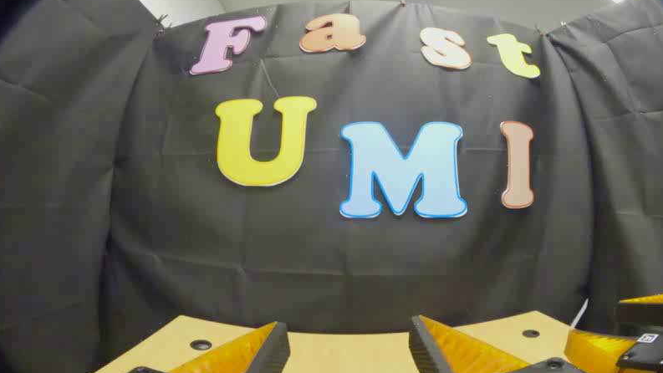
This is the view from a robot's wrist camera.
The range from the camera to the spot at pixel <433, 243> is 74.7cm.
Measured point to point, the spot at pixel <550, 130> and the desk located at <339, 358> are 114.1cm apart.
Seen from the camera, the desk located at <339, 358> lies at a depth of 49.6cm.
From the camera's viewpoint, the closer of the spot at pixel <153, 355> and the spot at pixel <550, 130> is the spot at pixel <153, 355>.
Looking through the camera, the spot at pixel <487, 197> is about 75.9cm away.
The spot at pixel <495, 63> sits 81.9cm from the camera.
